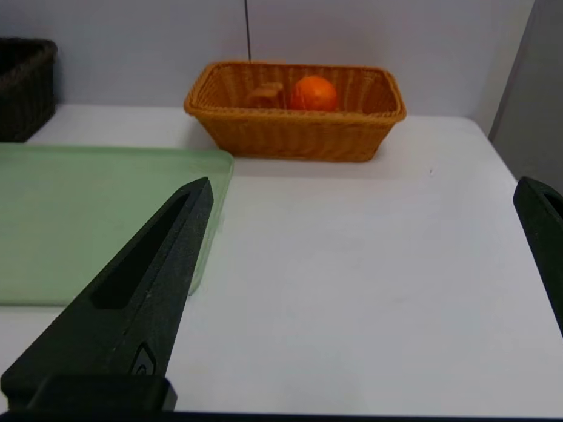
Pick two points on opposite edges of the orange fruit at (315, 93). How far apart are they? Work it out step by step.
True span ~ 6.5 cm
Edge pixels: (292, 92), (336, 94)
Apparent span = sqrt((336 - 292)**2 + (94 - 92)**2) = 44 px
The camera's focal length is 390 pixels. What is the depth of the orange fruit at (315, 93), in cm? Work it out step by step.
Depth = focal length * true span / apparent span = 390 * 6.5 / 44 = 57.6 cm
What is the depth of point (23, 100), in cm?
54.5
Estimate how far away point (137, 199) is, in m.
0.47
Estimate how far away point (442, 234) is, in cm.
45.3
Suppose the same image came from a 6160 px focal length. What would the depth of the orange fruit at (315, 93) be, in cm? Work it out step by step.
Depth = focal length * true span / apparent span = 6160 * 6.5 / 44 = 910.0 cm
